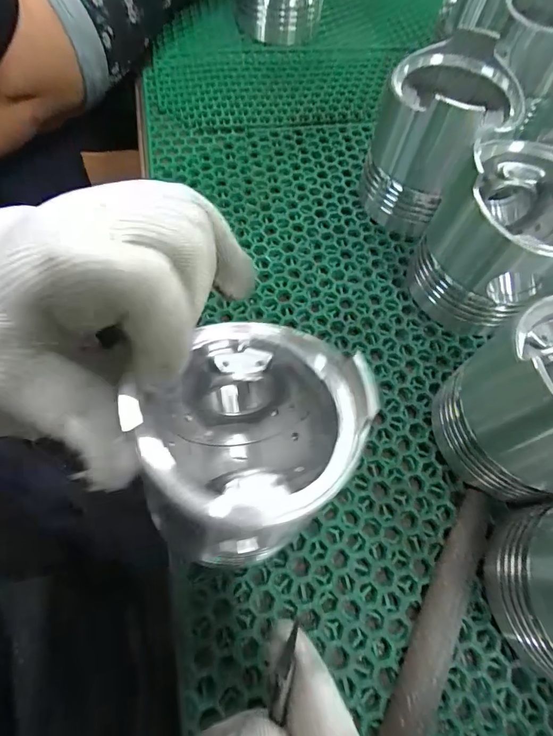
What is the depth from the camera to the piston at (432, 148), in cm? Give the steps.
Edge pixels: (496, 59), (362, 206)
Physical span parallel to the image plane: about 14.0 cm
Apparent span = sqrt((496 - 362)^2 + (206 - 59)^2) = 199 px
Focal length: about 400 px
Depth = focal length * physical span / apparent span = 400 * 14.0 / 199 = 28.1 cm
